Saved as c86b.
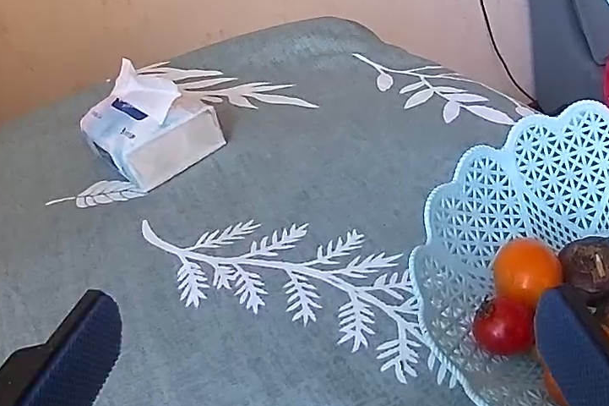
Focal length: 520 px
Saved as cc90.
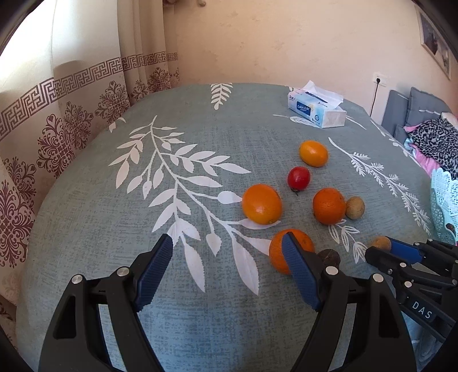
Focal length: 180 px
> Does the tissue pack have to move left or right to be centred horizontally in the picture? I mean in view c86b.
Right
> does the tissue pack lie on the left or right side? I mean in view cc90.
Right
